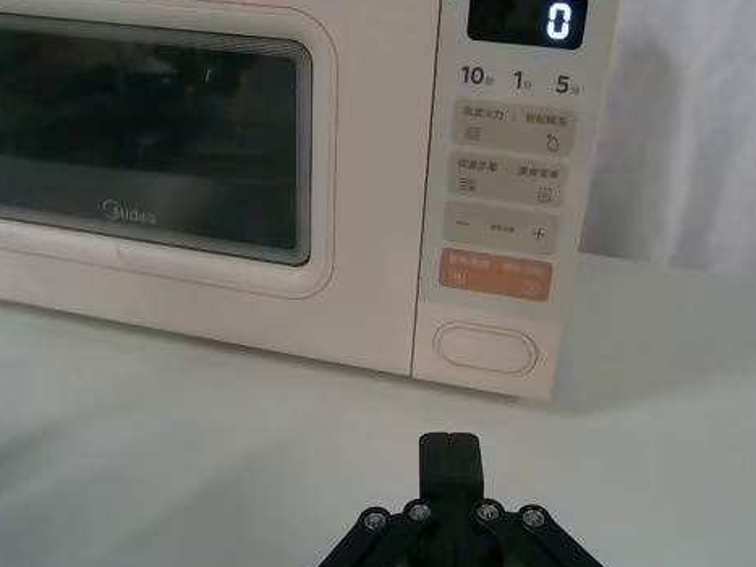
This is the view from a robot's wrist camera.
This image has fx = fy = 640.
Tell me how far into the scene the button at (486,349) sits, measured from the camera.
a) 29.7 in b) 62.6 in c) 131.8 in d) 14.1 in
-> d) 14.1 in
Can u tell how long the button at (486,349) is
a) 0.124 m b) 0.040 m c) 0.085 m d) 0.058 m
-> d) 0.058 m
